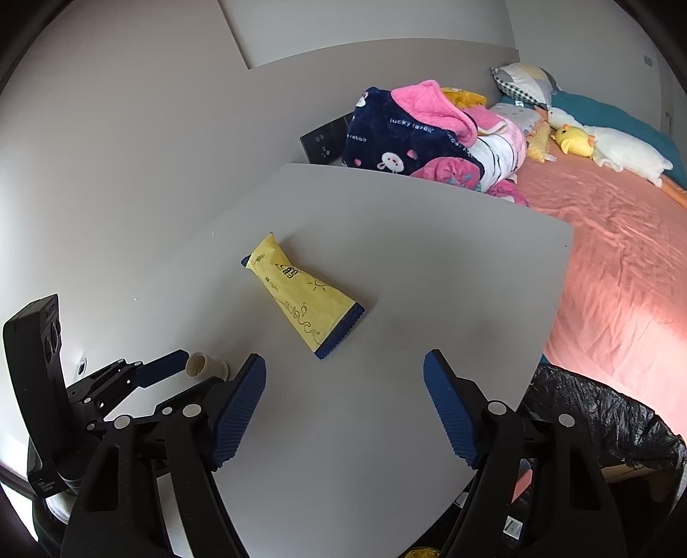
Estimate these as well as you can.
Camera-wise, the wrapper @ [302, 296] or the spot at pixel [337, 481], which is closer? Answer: Looks like the spot at pixel [337, 481].
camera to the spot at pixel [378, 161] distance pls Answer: Roughly 45.2cm.
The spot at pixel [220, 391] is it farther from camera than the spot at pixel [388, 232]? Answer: nope
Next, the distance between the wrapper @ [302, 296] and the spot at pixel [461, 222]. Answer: I get 16.2cm.
